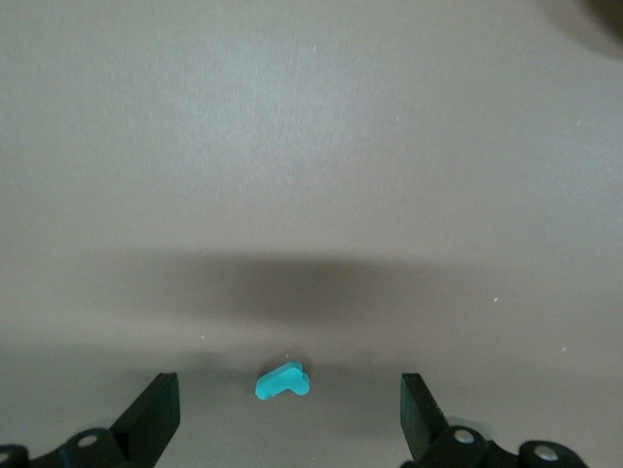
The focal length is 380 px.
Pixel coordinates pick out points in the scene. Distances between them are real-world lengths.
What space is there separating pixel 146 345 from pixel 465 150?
187 millimetres

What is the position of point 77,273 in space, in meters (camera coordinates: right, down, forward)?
(-0.114, 0.017, 0.181)

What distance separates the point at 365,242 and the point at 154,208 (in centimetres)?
10.4

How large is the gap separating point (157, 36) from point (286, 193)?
3.64 inches

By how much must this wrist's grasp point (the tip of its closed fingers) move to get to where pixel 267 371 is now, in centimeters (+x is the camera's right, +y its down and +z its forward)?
(-1.4, 0.7, 3.0)

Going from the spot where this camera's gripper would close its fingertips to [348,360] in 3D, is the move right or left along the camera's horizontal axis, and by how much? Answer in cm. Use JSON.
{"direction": "right", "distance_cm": 2.8}

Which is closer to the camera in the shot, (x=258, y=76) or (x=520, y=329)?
(x=258, y=76)

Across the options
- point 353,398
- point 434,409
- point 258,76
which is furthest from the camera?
point 353,398

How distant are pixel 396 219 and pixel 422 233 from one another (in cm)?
1.5

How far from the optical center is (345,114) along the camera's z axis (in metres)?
0.181

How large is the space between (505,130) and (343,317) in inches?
4.91

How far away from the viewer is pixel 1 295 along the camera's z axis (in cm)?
17.9

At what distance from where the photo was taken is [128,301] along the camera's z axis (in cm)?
18.4

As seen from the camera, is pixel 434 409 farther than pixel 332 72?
No

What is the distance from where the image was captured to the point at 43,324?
0.598 feet

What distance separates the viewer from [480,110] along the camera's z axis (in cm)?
18.6

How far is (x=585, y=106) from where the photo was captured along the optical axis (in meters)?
0.190

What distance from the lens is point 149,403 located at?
0.125m

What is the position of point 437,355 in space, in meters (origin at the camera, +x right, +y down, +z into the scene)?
(0.065, 0.062, 0.200)

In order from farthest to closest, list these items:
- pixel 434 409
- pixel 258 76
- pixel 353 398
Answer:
pixel 353 398 > pixel 258 76 > pixel 434 409

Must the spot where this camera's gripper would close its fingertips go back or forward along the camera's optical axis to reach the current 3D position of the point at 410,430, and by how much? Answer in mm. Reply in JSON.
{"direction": "back", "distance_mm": 31}

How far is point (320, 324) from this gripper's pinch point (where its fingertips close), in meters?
0.037

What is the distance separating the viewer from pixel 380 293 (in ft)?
0.635

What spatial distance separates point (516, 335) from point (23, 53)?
10.90 inches

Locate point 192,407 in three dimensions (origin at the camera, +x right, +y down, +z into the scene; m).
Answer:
(-0.063, 0.087, 0.193)

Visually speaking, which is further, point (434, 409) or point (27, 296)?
point (27, 296)

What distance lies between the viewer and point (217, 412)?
0.194 meters
